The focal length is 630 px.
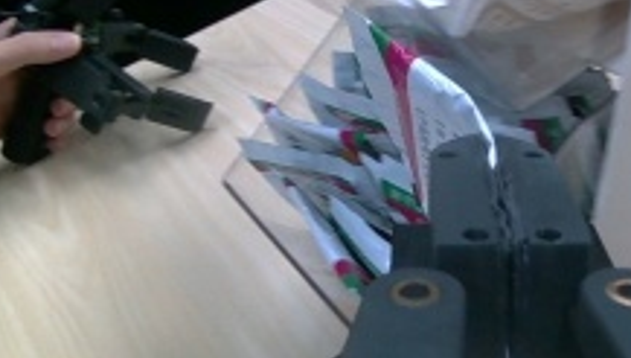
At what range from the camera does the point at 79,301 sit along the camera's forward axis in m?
0.369

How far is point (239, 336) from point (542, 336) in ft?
0.821

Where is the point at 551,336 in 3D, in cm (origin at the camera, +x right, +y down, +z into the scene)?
(3.0, 2.0, 7.7)

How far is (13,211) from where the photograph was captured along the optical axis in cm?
45.7

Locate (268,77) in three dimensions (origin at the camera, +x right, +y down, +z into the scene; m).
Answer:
(-0.033, -0.079, 0.499)

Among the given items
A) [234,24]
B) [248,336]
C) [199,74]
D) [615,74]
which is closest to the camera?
[615,74]

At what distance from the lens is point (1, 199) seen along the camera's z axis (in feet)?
1.546

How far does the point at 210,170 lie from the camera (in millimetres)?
426

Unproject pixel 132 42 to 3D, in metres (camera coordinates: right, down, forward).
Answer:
(-0.134, -0.104, 0.504)

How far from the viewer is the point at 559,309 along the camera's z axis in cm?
7.6

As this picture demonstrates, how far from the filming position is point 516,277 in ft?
0.256

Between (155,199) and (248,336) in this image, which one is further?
(155,199)

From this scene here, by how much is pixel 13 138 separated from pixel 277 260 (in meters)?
0.240

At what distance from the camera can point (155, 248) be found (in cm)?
38.2

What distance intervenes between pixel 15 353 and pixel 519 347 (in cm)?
33.2

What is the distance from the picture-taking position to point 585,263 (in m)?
0.074

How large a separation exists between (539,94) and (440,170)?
86mm

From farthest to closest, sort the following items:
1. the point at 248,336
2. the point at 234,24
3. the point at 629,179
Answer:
the point at 234,24
the point at 248,336
the point at 629,179

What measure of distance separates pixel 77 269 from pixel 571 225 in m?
0.358

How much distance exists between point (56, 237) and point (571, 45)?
1.141 feet

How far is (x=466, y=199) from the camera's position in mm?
86

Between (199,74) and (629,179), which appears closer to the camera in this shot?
(629,179)

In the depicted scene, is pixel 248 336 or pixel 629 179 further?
pixel 248 336
